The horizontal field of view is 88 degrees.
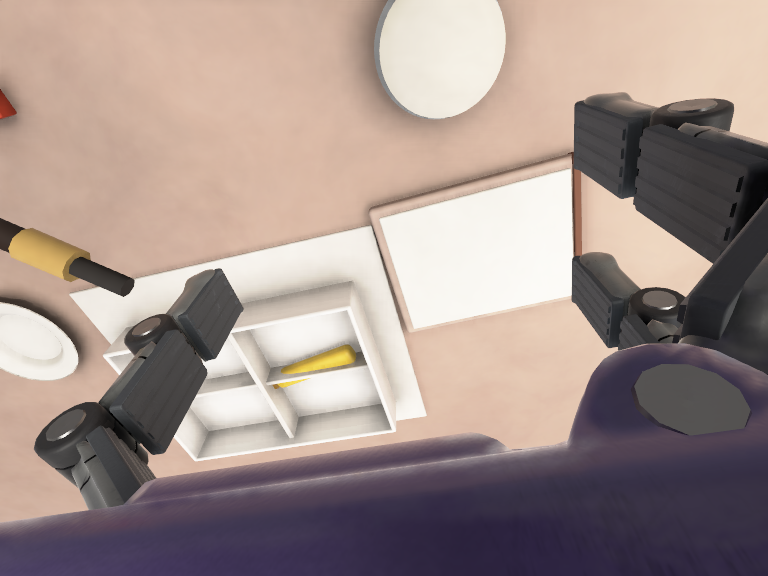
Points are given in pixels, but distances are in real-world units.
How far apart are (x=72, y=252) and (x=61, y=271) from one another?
1.2 centimetres

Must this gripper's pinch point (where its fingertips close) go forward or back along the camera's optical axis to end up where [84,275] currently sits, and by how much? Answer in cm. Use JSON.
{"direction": "forward", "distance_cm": 7.3}

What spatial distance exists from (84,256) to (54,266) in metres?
0.015

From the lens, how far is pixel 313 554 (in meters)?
0.028

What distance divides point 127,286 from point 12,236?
63 millimetres

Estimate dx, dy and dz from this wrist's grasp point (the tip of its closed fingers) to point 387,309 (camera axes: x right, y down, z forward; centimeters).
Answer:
(0.1, 4.1, 36.1)

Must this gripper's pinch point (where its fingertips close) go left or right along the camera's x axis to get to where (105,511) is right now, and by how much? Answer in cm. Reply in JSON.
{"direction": "left", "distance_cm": 3.0}

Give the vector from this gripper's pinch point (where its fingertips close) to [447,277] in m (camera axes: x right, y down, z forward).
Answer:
(0.072, 0.001, 0.317)

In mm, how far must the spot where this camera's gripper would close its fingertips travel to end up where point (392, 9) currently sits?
250

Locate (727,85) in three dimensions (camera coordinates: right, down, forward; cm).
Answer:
(31.8, -18.8, 36.5)

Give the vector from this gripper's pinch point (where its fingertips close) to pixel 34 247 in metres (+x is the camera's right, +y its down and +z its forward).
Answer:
(-0.192, -0.009, 0.067)

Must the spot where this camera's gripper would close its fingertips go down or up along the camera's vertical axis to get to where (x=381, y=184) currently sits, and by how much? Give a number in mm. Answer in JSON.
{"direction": "up", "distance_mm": 98}

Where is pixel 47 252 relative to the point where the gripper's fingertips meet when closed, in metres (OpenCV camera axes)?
(-0.186, -0.006, 0.067)

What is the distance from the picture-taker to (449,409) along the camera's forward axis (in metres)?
0.621

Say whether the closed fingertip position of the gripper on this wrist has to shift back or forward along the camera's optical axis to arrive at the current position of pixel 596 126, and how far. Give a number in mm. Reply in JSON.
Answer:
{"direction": "back", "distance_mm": 41}

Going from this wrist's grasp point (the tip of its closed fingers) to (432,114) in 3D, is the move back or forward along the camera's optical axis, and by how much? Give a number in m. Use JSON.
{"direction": "forward", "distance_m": 0.192}

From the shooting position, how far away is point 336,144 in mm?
398

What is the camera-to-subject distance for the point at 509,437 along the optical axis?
659 millimetres

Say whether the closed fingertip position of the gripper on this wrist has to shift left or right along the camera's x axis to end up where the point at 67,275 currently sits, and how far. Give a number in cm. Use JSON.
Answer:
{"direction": "left", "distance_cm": 18.0}

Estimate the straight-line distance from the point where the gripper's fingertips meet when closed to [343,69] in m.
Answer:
0.288
